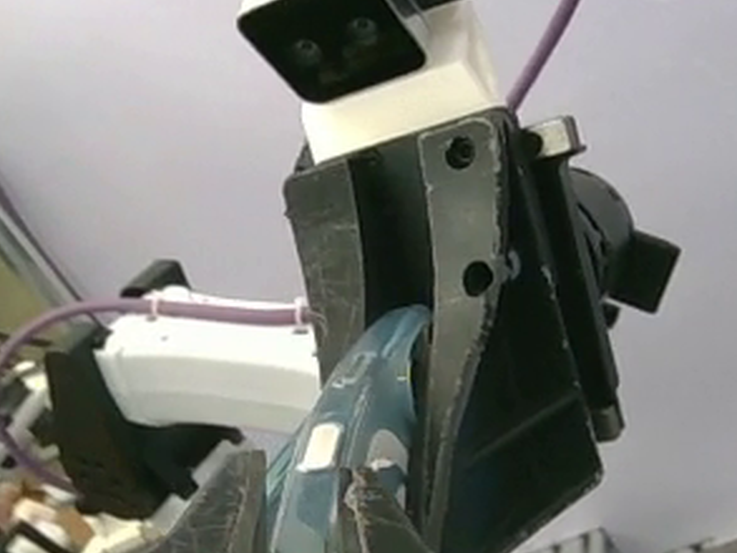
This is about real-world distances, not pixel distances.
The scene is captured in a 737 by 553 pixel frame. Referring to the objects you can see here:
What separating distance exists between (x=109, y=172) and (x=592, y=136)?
1.289 ft

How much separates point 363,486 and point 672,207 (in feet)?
2.182

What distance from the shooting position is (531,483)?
247 millimetres

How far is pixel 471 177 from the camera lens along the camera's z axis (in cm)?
24.6

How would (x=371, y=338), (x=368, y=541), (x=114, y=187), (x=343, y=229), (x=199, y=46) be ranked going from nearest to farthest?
1. (x=368, y=541)
2. (x=371, y=338)
3. (x=343, y=229)
4. (x=199, y=46)
5. (x=114, y=187)

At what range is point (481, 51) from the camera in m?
0.276

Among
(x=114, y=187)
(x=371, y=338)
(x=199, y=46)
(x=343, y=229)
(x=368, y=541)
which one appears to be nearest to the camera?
(x=368, y=541)

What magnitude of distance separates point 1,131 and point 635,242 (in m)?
0.643

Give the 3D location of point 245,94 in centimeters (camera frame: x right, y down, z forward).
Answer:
(-9.7, -14.1, 77.9)

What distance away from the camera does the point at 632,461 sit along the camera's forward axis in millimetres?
842

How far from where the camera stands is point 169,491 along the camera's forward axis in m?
0.526

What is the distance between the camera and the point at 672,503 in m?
0.849

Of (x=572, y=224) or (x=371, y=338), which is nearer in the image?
(x=371, y=338)

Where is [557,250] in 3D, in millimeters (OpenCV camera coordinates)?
(50, -7, 267)

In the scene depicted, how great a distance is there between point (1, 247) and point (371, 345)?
2.318ft

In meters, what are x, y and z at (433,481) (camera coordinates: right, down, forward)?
(0.014, 0.045, 0.214)

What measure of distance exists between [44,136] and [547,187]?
65.9cm

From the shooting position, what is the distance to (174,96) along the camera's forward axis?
79.2cm

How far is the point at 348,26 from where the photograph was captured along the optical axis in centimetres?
26.4

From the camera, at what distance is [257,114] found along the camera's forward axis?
783 mm

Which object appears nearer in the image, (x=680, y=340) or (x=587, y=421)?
(x=587, y=421)

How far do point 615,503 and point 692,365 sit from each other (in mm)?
152

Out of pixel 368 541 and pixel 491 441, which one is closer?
pixel 368 541
